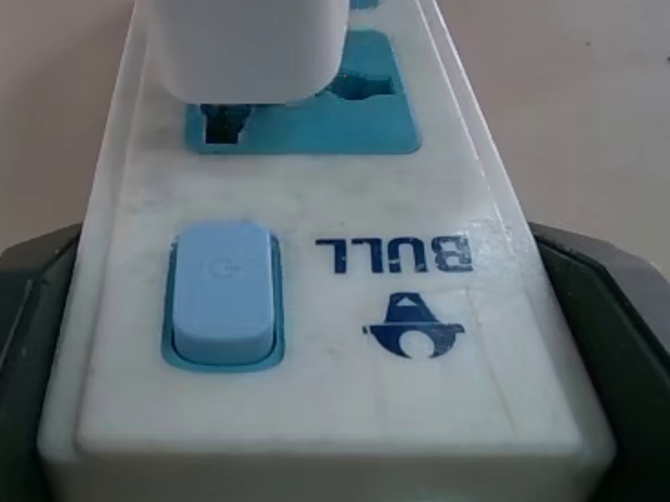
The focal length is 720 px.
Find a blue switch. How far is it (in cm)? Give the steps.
Location: (224, 277)
Opposite edges: (170, 293), (279, 293)
Apparent size = 279 - 170 = 109 px
Actual size ~ 1.2 cm
Depth = focal length * actual size / apparent size = 720 * 1.2 / 109 = 7.9 cm
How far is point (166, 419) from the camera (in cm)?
7.2
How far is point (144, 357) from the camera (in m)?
0.077
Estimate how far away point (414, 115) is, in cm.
10.9
